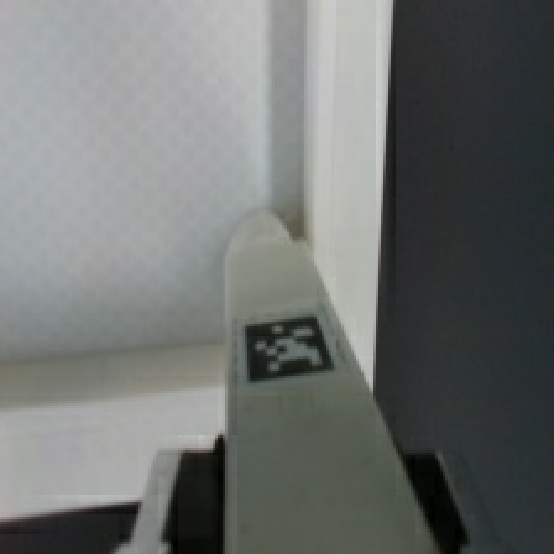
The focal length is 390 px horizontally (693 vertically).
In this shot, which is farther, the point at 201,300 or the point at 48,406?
the point at 201,300

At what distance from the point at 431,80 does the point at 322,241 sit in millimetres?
71

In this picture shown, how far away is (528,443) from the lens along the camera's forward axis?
224 millimetres

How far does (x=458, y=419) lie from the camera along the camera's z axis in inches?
8.46

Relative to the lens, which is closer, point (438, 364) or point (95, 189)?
point (95, 189)

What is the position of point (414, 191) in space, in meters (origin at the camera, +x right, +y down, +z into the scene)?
(0.064, -0.022, 0.189)

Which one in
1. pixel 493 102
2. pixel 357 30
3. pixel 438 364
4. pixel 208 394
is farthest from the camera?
pixel 438 364

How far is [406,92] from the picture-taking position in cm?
18.0

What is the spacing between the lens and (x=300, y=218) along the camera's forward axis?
7.11 inches

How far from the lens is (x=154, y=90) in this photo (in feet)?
0.534

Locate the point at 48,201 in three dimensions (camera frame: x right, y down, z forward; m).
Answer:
(-0.098, -0.017, 0.165)

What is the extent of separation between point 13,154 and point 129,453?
8.4cm

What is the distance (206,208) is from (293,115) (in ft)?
0.148

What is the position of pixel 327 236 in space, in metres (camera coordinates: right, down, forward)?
(0.019, -0.008, 0.157)

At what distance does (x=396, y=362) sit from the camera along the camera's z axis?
0.204 m

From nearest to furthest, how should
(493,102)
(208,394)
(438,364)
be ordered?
(208,394) → (493,102) → (438,364)

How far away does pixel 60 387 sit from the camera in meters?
0.163

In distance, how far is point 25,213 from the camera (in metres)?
0.164

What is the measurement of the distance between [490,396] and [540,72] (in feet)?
0.317

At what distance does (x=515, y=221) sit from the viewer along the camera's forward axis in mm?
199

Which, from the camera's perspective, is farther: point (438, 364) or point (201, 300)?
point (438, 364)

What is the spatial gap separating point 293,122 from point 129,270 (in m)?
0.081

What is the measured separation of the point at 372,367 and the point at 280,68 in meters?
0.083
